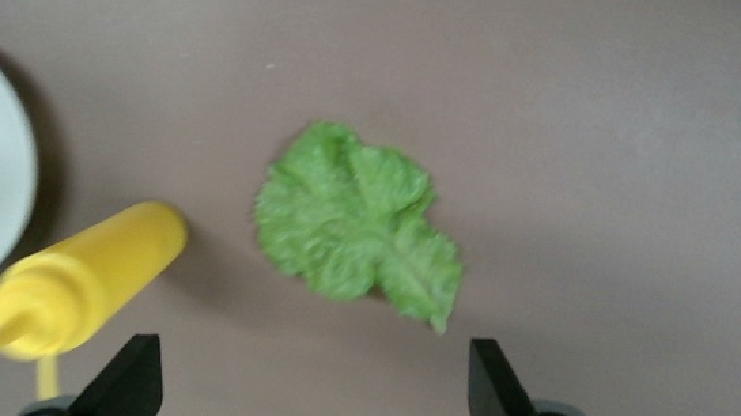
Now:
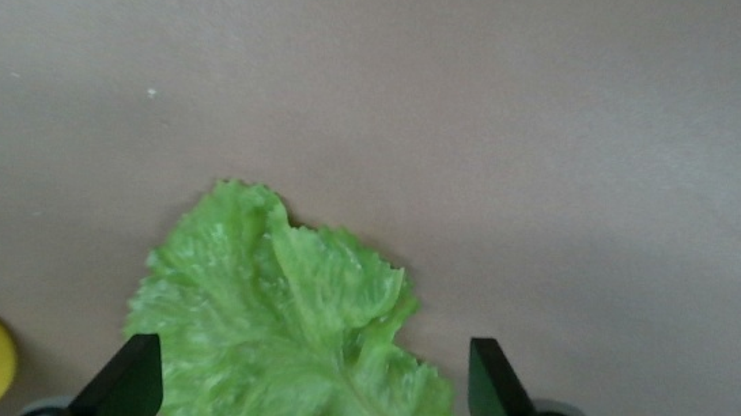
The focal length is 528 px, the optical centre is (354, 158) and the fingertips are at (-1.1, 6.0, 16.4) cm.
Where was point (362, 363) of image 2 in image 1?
[401, 231]
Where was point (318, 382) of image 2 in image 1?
[376, 242]
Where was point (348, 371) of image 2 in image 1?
[393, 237]
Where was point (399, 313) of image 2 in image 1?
[424, 201]
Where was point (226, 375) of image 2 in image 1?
[317, 241]
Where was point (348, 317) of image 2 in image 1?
[394, 203]
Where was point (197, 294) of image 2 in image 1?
[300, 191]
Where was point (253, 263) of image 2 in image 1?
[335, 171]
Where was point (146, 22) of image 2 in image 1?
[266, 22]
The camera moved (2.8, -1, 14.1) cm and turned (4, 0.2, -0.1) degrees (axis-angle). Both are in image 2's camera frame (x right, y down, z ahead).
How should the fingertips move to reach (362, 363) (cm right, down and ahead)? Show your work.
In image 1: (401, 231)
Lens distortion: small
With the camera's turn undone = (401, 231) rotated by (-4, -0.2, 0.1) degrees = (400, 269)
Shift in y = 269 − 363 = -94 px
Pixels from centre = 269 − 158 = 111 px
Depth = (focal length × move down − pixels from centre × move ahead) ÷ shift = (528 × (-1) − 111 × 14.1) ÷ (-94) = (-528 − 1565.1) ÷ (-94) = -2093.1 ÷ (-94) = 22.3 cm
Right of the camera = (x − centre x) × depth ÷ focal length = (362 − 354) × 22.3 ÷ 528 = 0.3 cm
Down from the camera = (y − centre y) × depth ÷ focal length = (363 − 158) × 22.3 ÷ 528 = 8.7 cm
From the fingertips = (right, down, depth) − fingertips = (0.3, 8.7, 22.3) − (-1.1, 6.0, 16.4) = (1.4, 2.7, 5.9) cm
Between the fingers? no
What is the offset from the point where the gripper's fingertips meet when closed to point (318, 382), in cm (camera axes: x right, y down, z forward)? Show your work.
In image 1: (376, 242)
Lens distortion: small
With the camera's turn undone = (376, 242) rotated by (-4, -0.2, 0.1) degrees = (374, 280)
Shift in y = 280 − 382 = -102 px
Pixels from centre = 280 − 158 = 122 px
Depth = (focal length × move down − pixels from centre × move ahead) ÷ shift = (528 × (-1) − 122 × 14.1) ÷ (-102) = (-528 − 1720.2) ÷ (-102) = -2248.2 ÷ (-102) = 22.0 cm
Right of the camera = (x − centre x) × depth ÷ focal length = (318 − 354) × 22.0 ÷ 528 = -1.5 cm
Down from the camera = (y − centre y) × depth ÷ focal length = (382 − 158) × 22.0 ÷ 528 = 9.3 cm
From the fingertips = (right, down, depth) − fingertips = (-1.5, 9.3, 22.0) − (-1.1, 6.0, 16.4) = (-0.4, 3.3, 5.6) cm
Between the fingers? no
